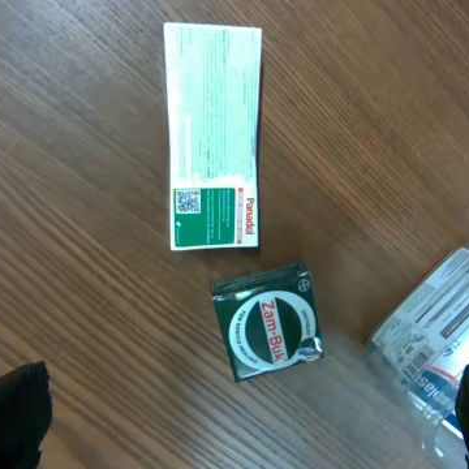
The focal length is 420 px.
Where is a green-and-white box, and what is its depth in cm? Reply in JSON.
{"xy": [213, 52], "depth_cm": 21.9}
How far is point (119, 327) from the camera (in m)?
0.27
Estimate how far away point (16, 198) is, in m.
0.24
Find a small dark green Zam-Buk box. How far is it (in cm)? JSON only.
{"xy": [265, 305], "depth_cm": 25.8}
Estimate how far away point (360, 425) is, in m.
0.33
